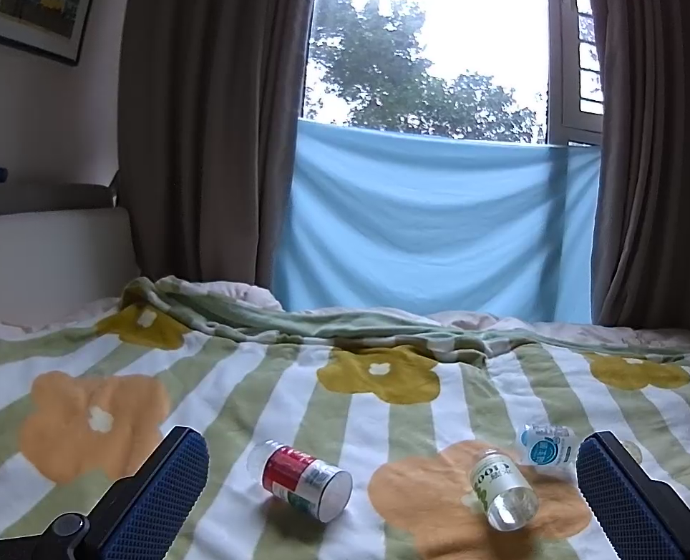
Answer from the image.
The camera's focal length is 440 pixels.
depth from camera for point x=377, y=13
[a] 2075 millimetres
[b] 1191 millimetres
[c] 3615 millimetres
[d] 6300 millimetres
[b]
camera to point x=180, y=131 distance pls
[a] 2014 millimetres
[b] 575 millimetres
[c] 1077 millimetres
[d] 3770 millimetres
[c]
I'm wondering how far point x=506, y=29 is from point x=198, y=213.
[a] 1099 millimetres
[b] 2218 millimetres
[a]
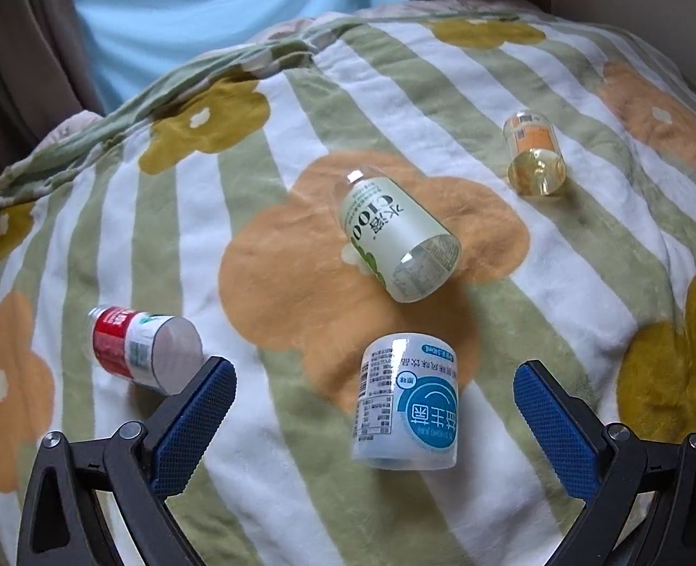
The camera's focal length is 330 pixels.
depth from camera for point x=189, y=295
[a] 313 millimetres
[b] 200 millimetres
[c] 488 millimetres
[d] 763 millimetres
[a]
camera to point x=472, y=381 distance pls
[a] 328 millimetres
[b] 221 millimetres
[b]
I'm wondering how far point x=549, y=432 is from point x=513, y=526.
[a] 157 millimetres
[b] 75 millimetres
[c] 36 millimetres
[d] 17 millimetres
[a]
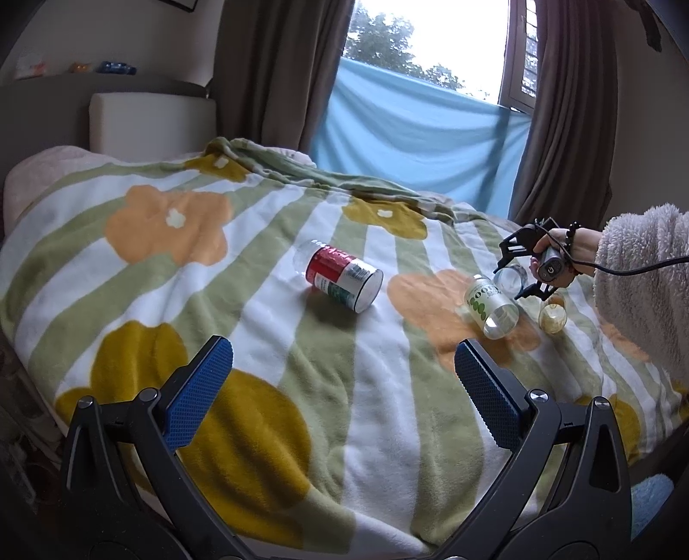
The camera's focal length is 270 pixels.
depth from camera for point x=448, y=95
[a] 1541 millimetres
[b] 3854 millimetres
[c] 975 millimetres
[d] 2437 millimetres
[c]
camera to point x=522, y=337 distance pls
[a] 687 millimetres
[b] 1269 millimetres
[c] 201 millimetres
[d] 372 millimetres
[d]
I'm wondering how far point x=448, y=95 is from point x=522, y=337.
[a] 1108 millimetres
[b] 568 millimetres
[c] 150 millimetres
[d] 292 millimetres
[a]
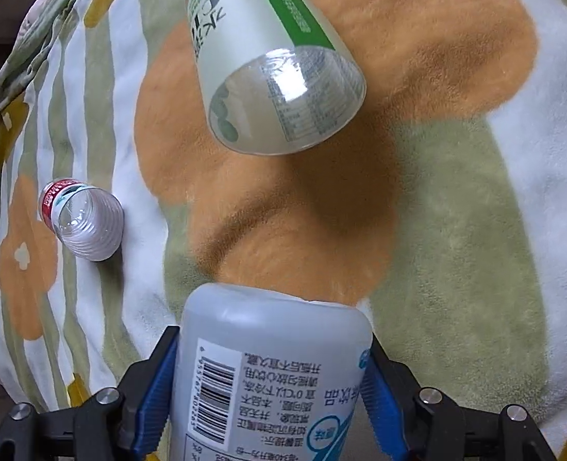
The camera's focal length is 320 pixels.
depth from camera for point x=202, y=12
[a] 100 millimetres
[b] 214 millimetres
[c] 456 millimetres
[a]
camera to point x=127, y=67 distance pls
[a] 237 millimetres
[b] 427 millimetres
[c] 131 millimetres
[a]
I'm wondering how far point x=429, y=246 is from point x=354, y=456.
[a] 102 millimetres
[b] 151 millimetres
[a]
